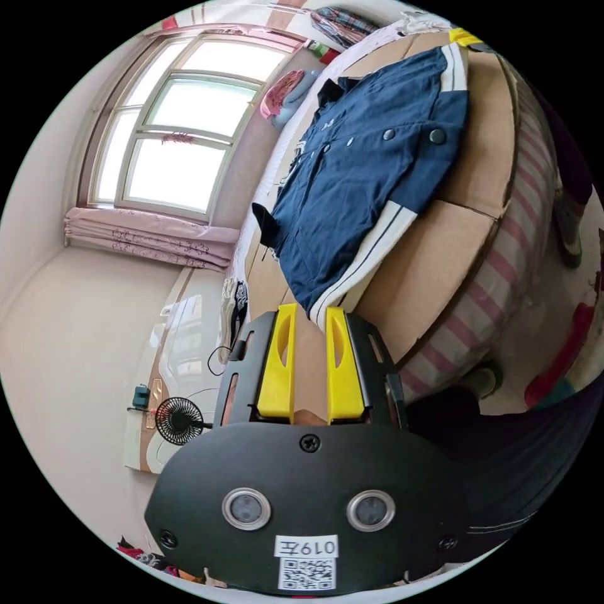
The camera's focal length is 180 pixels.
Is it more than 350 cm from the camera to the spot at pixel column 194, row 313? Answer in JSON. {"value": false}
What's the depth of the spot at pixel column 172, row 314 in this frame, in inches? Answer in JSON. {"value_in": 53.7}
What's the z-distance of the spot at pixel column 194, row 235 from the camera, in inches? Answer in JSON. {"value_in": 73.9}
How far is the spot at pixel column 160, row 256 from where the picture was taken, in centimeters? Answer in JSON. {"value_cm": 184.4}
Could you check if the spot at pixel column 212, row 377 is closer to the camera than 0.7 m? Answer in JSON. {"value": false}
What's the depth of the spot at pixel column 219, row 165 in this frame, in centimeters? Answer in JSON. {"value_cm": 184.0}
